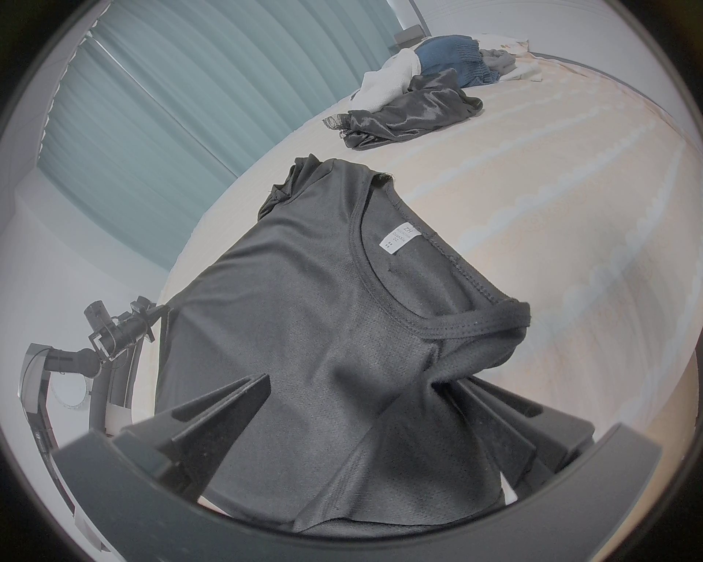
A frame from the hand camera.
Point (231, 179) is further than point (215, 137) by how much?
approximately 29.3 centimeters
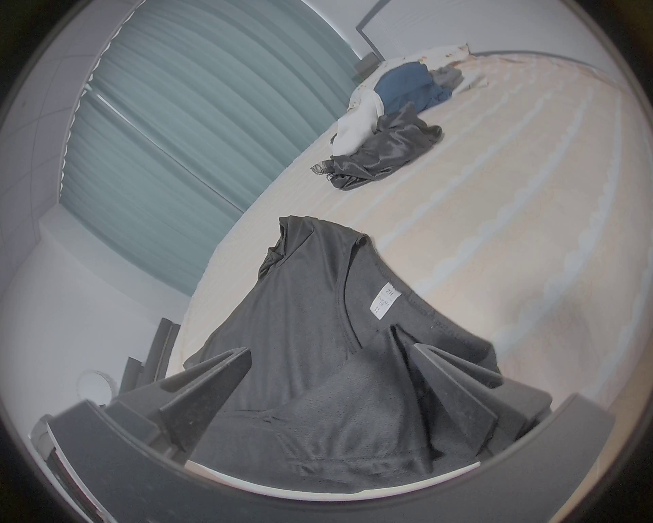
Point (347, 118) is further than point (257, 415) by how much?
approximately 13.5 centimeters
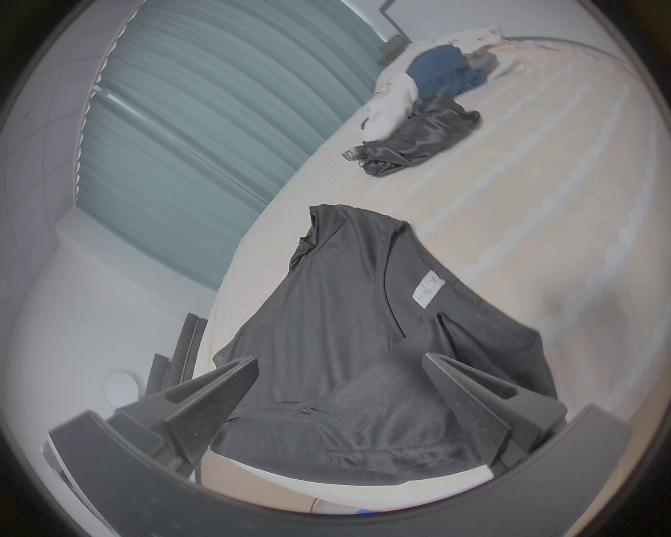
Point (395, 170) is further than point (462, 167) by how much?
approximately 9.8 centimeters
